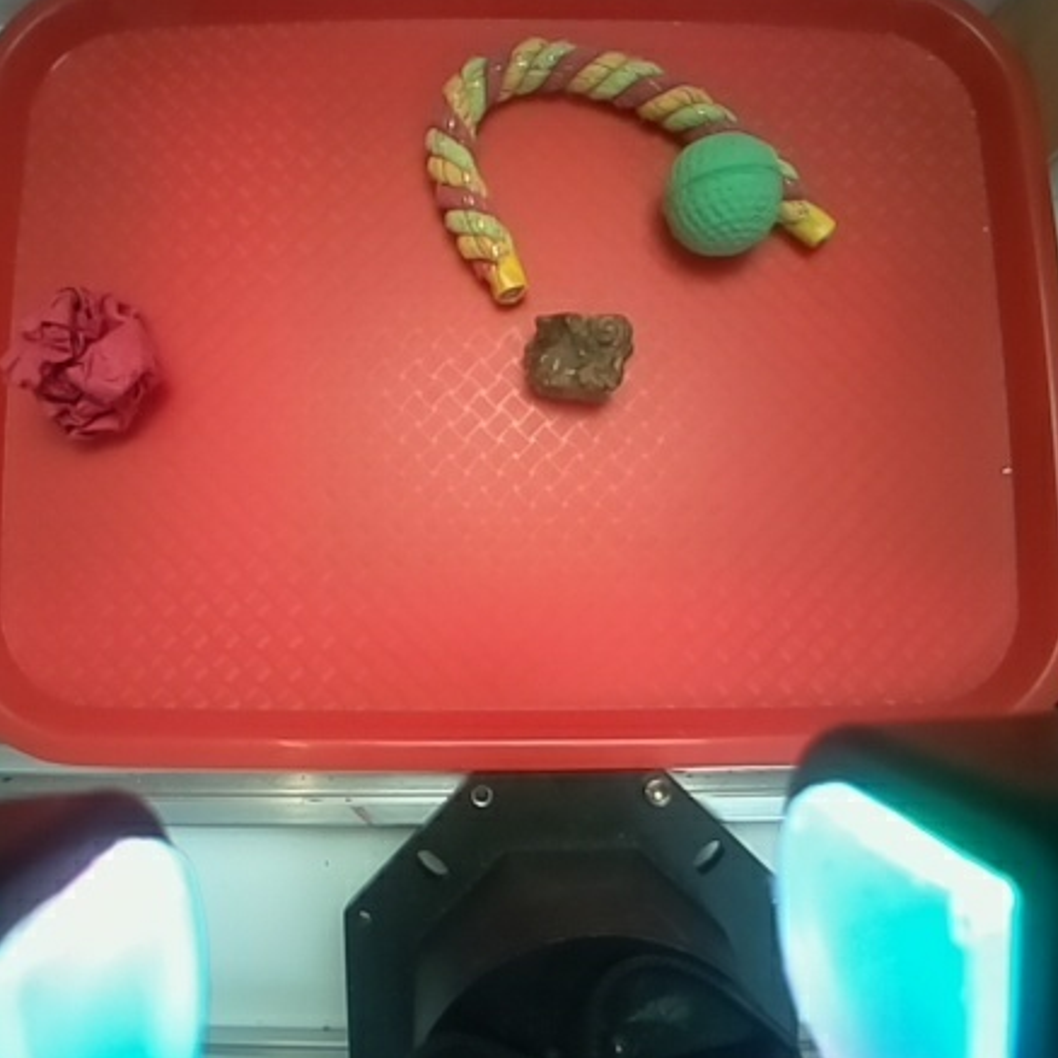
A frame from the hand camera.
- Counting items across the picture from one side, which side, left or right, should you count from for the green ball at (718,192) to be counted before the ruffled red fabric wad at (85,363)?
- Right
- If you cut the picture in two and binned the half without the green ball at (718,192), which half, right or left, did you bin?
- Left
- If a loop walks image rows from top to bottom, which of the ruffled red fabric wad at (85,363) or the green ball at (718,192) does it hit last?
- The ruffled red fabric wad
